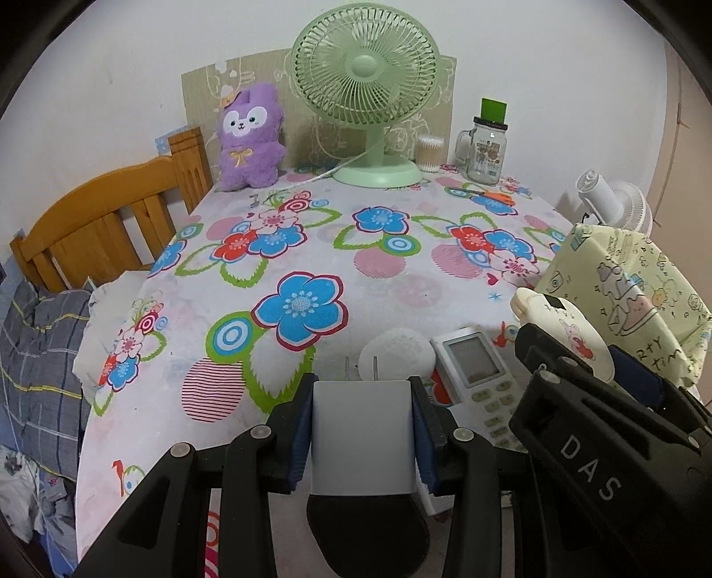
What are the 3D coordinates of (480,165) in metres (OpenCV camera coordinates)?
(0.243, -0.291, 0.451)

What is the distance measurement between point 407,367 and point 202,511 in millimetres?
144

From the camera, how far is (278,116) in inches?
15.69

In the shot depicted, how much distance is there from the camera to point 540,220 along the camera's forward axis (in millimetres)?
378

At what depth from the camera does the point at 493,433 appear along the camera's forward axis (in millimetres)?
137

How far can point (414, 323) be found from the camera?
22.2cm

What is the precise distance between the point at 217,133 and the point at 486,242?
0.53 metres

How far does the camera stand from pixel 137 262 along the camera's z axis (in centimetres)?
58.8

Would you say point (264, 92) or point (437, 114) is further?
point (437, 114)

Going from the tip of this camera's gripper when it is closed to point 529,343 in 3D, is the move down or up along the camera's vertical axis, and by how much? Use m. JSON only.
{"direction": "up", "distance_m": 0.020}

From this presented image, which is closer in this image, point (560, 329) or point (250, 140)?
point (560, 329)

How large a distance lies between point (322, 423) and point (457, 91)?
68.2 centimetres

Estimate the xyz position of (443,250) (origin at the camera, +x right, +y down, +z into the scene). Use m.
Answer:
(0.096, -0.069, 0.297)

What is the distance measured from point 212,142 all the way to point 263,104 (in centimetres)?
15.9

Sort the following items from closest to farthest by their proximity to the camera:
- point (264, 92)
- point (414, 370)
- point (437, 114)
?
point (414, 370) < point (264, 92) < point (437, 114)

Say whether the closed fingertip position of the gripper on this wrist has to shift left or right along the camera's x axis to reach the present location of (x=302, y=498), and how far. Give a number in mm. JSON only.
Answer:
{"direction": "left", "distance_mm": 33}

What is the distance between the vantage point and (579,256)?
16.1 cm

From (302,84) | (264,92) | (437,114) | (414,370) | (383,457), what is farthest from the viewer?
(437,114)

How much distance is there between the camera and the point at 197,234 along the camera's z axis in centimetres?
33.8

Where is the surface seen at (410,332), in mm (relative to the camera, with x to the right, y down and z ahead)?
(37, 15, 192)

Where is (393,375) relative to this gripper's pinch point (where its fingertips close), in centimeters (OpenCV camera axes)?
(2.2, 0.6, 3.8)

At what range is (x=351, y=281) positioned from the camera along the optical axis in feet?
0.85

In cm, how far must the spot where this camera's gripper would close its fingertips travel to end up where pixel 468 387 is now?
7.7

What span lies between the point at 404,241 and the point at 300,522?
0.29 meters

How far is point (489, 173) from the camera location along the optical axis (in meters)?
0.46

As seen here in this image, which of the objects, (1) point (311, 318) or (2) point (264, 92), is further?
(2) point (264, 92)

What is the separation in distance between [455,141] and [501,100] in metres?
0.18
